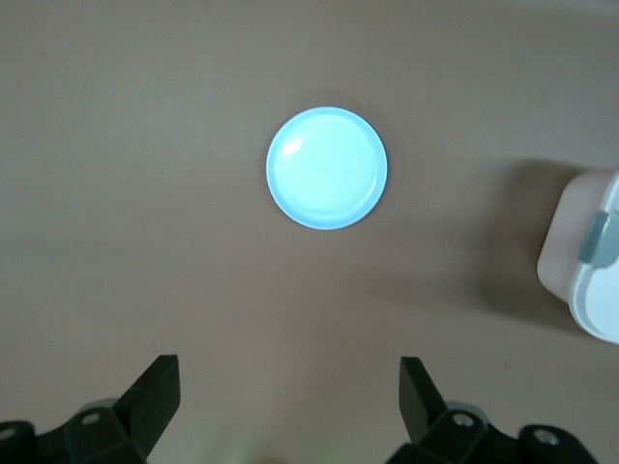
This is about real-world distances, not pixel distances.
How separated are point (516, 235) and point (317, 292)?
1.094 feet

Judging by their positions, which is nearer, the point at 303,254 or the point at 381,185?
the point at 381,185

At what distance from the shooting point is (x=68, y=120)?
600 millimetres

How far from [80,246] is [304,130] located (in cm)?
42.7

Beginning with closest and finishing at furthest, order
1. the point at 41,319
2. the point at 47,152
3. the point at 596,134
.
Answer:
the point at 596,134 → the point at 47,152 → the point at 41,319

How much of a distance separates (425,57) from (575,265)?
1.174 ft

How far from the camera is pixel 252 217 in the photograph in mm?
612

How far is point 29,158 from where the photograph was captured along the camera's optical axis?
0.614 m

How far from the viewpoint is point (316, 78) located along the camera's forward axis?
0.571 meters

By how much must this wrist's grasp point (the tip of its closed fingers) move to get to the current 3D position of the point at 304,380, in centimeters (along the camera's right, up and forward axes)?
(-0.4, -19.1, 49.2)

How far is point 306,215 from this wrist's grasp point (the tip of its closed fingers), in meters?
0.445

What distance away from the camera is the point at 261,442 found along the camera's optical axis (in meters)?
0.681

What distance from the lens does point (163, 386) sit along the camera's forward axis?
5.33 inches

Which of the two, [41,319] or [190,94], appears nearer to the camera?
[190,94]

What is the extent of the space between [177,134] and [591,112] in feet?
2.089

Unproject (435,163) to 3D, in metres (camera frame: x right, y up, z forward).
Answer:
(0.192, 0.113, 0.584)

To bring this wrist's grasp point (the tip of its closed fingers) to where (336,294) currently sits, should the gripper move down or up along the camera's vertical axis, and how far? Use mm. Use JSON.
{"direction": "down", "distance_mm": 35}

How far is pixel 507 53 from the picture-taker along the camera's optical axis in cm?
55.2

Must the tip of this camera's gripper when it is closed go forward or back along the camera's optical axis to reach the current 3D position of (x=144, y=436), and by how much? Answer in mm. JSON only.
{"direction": "back", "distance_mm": 42}

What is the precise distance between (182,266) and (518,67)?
2.013 ft

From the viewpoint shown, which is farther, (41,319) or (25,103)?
(41,319)

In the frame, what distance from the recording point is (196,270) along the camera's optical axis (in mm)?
632

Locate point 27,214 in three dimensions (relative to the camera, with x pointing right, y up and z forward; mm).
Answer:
(-484, 38, 630)

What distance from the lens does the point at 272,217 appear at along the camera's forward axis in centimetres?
61.1

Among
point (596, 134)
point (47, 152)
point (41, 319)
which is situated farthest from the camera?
point (41, 319)

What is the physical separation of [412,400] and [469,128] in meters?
0.535

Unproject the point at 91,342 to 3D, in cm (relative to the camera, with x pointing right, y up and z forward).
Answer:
(-39.5, -19.0, 66.4)
